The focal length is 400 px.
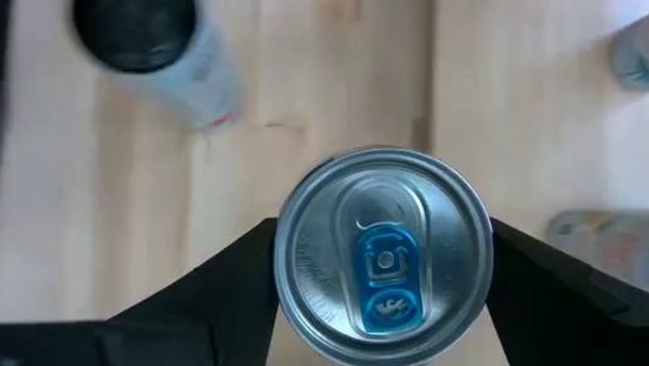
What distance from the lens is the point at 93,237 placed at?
1.043 feet

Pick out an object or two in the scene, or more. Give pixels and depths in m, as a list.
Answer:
- can (383, 256): 0.093 m

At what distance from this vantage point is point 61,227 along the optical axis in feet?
1.039

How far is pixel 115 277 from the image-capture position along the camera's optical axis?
0.318 meters

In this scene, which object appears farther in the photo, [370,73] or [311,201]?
[370,73]

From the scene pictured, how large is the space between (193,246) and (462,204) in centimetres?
26.9

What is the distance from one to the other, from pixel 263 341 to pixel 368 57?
0.290m

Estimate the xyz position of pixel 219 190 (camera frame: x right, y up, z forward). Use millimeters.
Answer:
(-82, -6, 326)

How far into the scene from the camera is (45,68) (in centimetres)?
32.1

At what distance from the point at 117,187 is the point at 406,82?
0.812ft

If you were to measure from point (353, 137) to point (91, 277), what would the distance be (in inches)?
9.00

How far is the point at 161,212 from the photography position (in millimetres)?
322

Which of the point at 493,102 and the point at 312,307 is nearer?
the point at 312,307

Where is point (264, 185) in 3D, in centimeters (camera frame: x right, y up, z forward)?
(-4.7, -0.2, 32.8)

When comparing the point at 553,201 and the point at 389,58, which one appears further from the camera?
the point at 389,58

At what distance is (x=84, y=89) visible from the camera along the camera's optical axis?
32.2 centimetres

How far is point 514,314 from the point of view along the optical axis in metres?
0.086

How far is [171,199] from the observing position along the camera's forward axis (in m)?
0.323
